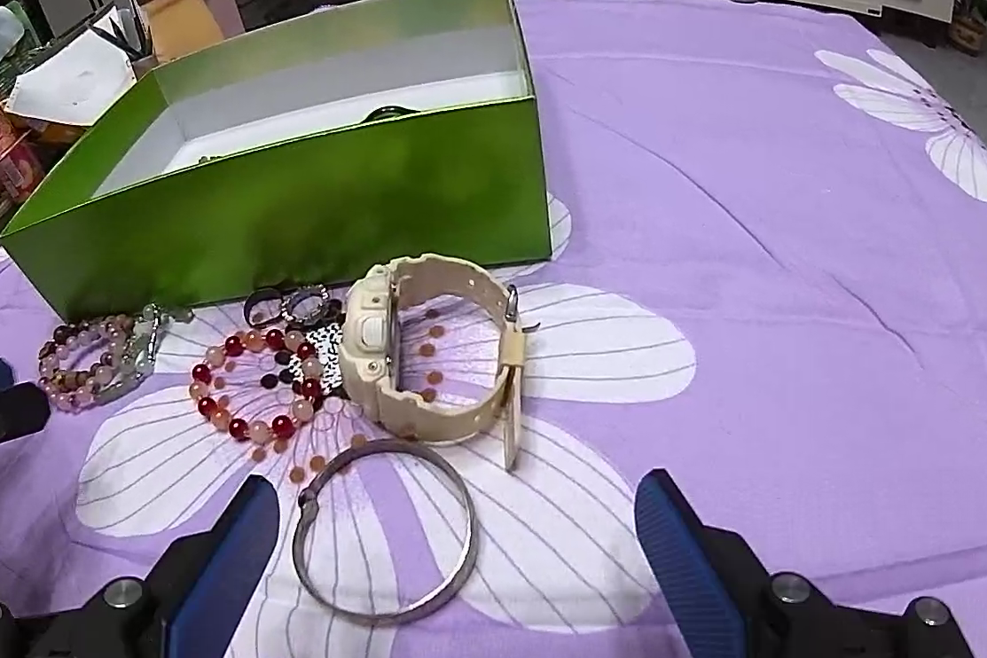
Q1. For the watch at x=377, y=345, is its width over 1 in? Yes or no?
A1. Yes.

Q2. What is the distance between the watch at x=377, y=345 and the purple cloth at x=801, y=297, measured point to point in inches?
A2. A string stretched from the watch at x=377, y=345 to the purple cloth at x=801, y=297 would measure 6.4 in.

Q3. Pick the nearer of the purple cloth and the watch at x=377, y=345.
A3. In the comparison between the purple cloth and the watch at x=377, y=345, the closer to the camera is the watch.

